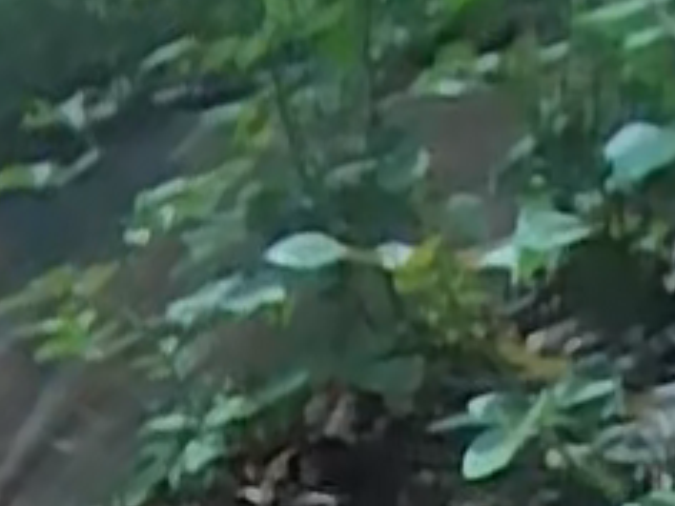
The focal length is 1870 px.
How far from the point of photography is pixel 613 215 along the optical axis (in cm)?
116.9

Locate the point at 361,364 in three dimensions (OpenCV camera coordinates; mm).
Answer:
(13, 59, 990)

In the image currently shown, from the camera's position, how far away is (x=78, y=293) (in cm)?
102.8

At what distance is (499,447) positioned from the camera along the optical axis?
0.534m

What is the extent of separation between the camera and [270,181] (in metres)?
1.124

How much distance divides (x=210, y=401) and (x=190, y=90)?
0.989 m

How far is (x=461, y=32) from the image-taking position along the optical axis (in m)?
1.120

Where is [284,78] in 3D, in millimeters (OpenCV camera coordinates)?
(-28, -94, 1025)

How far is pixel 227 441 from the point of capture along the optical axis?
3.376ft

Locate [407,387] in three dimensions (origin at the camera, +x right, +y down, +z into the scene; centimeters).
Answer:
(3.7, 7.1, 98.2)

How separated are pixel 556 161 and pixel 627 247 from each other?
0.102 m

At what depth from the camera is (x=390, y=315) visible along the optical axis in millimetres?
1120

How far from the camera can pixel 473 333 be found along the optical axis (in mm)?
1087

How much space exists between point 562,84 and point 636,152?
31.1 cm

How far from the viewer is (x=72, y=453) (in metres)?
1.529

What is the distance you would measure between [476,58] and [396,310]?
156 mm
